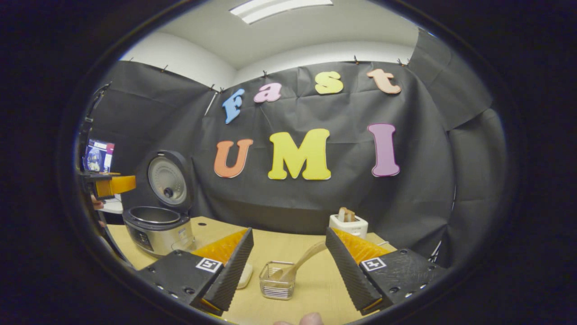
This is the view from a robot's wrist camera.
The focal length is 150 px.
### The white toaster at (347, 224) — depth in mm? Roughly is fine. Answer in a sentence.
The depth is 463 millimeters.

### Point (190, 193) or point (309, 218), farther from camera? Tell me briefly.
point (309, 218)

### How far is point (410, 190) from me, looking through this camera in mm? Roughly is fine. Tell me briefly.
537 millimeters from the camera.

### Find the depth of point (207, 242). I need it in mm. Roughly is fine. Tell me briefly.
Close to 537 millimeters.

